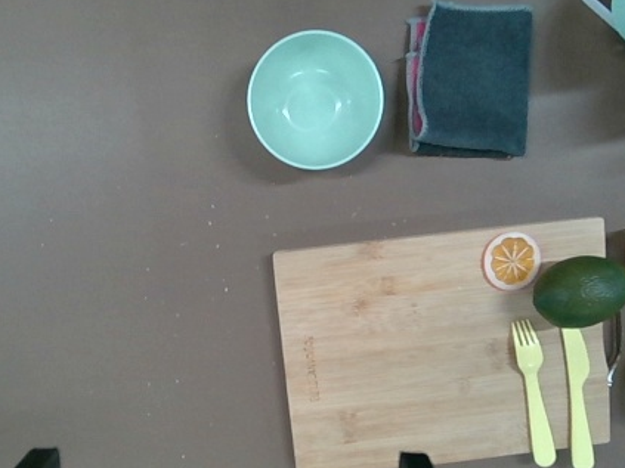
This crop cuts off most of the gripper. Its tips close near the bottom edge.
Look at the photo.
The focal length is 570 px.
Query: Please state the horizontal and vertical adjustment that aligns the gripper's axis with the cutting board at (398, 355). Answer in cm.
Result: It's 14.0 centimeters to the right and 8.4 centimeters down in the gripper's frame.
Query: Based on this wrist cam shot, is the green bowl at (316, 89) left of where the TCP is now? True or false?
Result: false
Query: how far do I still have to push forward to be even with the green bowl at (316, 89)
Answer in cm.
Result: About 39.5 centimeters.
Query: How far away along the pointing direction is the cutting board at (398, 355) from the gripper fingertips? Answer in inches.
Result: 15.7 inches forward.
